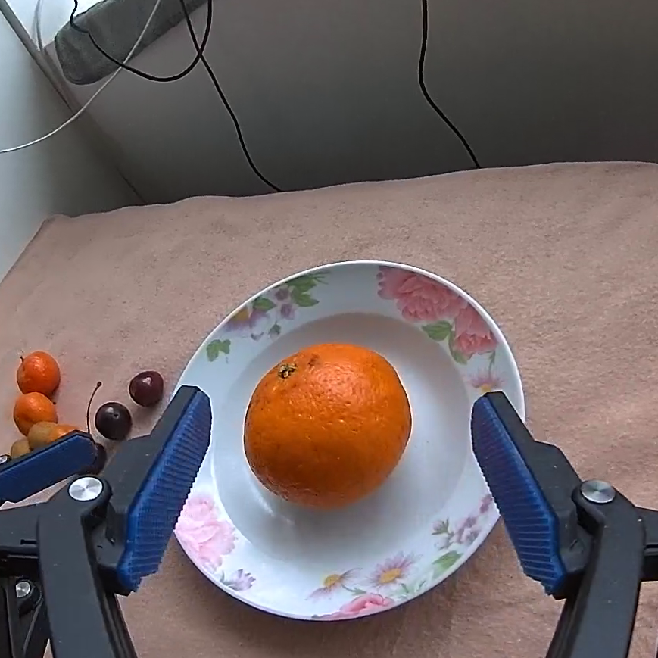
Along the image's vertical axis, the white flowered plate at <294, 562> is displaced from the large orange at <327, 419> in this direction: down.
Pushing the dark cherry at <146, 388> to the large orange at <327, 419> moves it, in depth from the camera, closer
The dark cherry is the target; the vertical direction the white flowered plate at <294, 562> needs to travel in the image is up.
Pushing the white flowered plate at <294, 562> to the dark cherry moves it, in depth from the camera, farther
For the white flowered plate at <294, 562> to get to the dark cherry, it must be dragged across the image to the left.
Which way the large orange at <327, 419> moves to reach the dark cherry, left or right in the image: left.
